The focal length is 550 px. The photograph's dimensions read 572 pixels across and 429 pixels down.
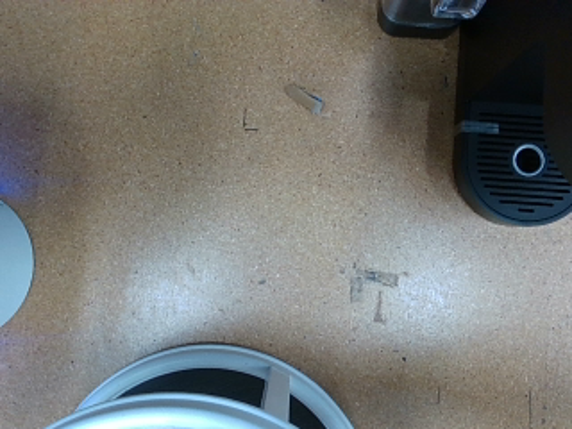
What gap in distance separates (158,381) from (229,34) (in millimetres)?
323

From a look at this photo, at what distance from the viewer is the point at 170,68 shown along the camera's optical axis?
1.726 feet

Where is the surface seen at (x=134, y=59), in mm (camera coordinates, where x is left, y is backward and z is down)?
(153, -527, -148)

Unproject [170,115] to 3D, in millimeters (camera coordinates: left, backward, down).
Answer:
(119, -524, -94)

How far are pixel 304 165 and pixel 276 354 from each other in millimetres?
180

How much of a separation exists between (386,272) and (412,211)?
0.204 ft

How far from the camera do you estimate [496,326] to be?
1.676ft

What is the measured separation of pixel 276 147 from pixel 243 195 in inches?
2.18

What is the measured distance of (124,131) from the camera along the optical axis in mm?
524

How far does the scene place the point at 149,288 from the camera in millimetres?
517

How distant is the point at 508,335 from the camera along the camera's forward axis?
1.675 feet

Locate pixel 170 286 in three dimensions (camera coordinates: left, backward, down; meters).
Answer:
(0.117, -0.517, 0.069)

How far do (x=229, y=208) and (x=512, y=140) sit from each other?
264 mm

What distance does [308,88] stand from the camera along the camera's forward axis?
52.4cm

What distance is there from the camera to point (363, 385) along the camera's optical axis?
1.674ft

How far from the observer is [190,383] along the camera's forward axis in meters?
0.455

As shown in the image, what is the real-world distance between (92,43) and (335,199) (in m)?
0.276

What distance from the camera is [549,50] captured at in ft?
1.073
